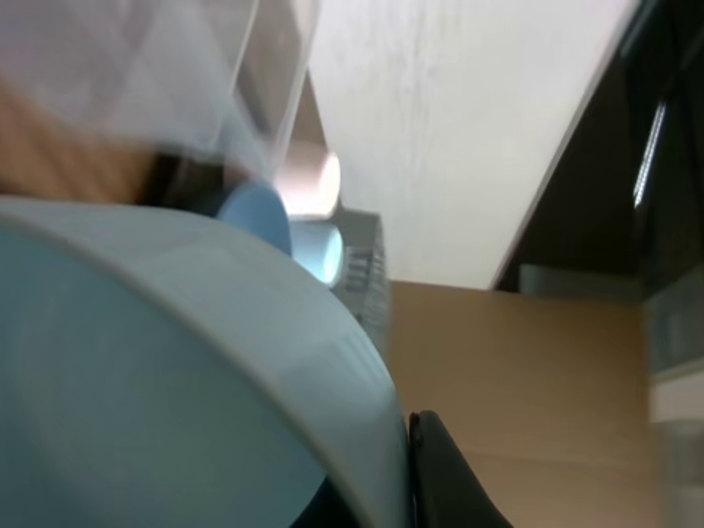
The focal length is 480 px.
Assess if the spot at pixel column 434, row 380 is at a larger distance from the camera than the spot at pixel column 123, row 121. True or false?

true

What's the z-distance of the spot at pixel column 121, row 187 from the camera?

281 mm or so.

So how far away from us is the spot at pixel column 533, row 335 in this picture?

Roughly 1199 mm.

The spot at pixel column 518, row 175: how much farther than the spot at pixel column 357, row 459?

Approximately 698 mm.

How far from the camera would you say the spot at pixel column 187, row 84 is?

Estimated at 175 mm.

